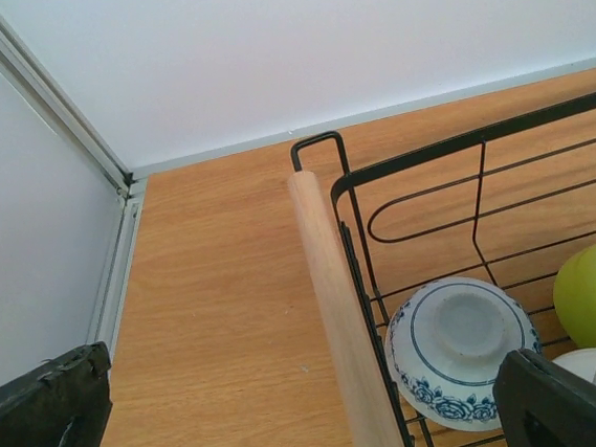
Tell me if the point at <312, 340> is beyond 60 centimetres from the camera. no
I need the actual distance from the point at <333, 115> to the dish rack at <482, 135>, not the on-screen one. 30.7 centimetres
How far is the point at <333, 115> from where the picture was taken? 57.3 centimetres
